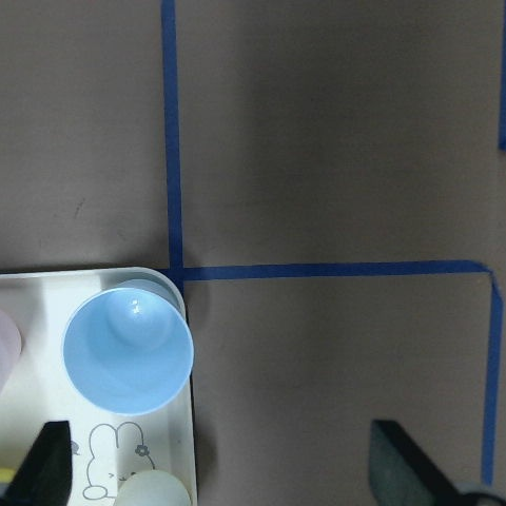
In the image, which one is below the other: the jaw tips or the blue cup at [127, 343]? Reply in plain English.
In the image, the jaw tips are below the blue cup at [127, 343].
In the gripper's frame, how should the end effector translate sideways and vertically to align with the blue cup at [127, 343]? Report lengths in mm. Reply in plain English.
It's 55 mm to the left and 25 mm down in the gripper's frame.
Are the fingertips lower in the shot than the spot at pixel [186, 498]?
No.
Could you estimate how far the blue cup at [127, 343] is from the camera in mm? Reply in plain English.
It's roughly 346 mm from the lens.
